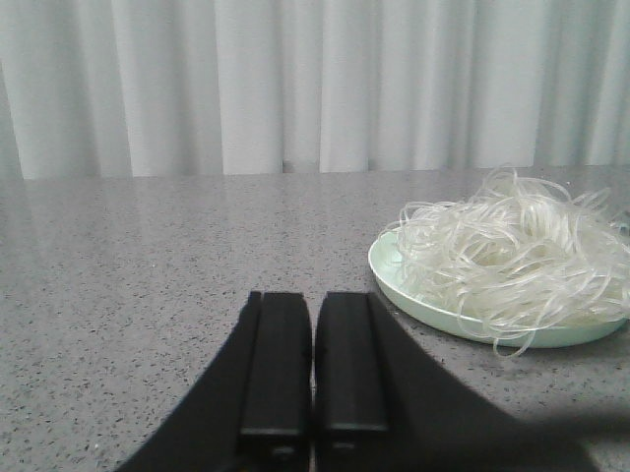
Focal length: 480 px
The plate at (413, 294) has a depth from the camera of 316 millimetres.
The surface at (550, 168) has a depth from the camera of 708 millimetres.
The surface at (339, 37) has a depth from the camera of 653 millimetres.
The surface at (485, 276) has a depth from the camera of 284 millimetres.
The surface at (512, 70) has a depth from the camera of 690 millimetres.
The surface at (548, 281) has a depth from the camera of 273 millimetres.
